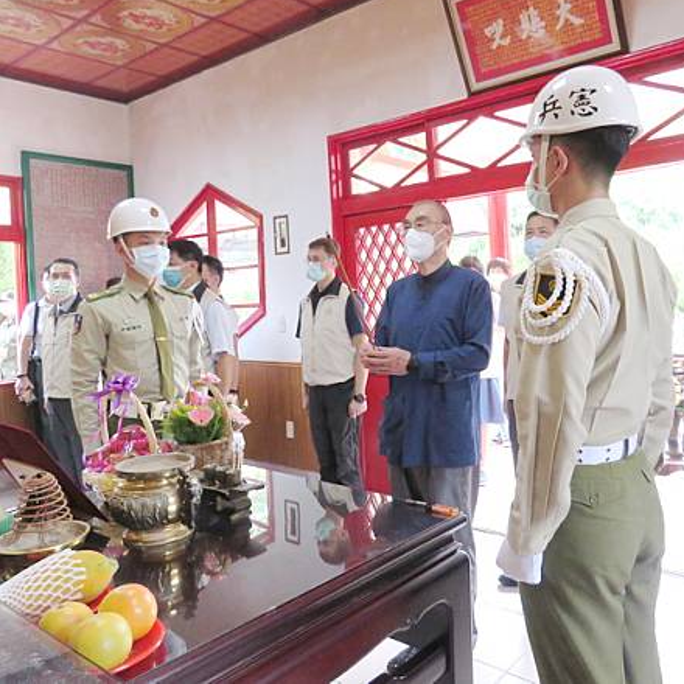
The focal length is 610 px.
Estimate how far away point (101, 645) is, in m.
0.71
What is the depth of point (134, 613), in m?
0.78
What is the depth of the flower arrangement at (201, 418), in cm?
131.3
